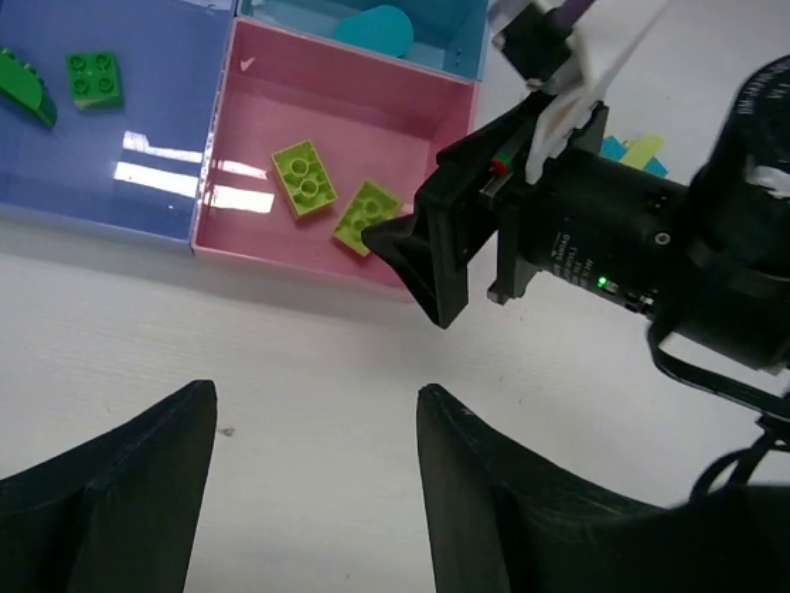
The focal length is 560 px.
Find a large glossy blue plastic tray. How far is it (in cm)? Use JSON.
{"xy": [55, 166], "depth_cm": 38.2}
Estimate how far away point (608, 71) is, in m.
0.185
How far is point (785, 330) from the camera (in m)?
0.195
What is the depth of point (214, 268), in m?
0.405
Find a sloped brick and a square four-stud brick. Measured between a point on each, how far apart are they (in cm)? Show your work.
Sloped brick: pixel (13, 84), depth ≈ 34.9 cm
Square four-stud brick: pixel (94, 78), depth ≈ 37.5 cm
Offset across the image ≈ 4.3 cm
Depth offset = 37.5 − 34.9 = 2.6 cm
Total distance = √(offset across the image² + depth offset²) = √(4.3² + 2.6²) = 5.0 cm
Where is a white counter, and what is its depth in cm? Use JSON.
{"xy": [98, 321], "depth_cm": 38.8}
